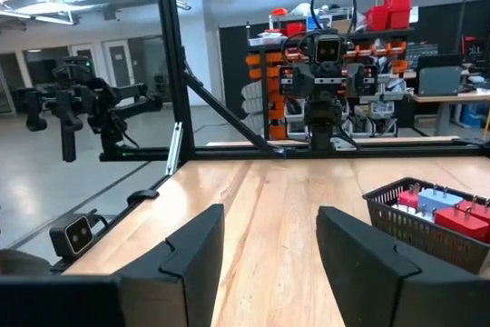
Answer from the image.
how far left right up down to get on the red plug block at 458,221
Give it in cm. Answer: Right by 24.2 cm, then down by 12.3 cm.
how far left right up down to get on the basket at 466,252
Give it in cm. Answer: Right by 23.8 cm, then down by 14.7 cm.
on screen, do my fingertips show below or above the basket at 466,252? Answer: Above.
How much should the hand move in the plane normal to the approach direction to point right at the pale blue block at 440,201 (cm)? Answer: Right by 25.3 cm, then down by 12.3 cm.
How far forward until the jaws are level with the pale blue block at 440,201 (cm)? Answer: ~24.7 cm.
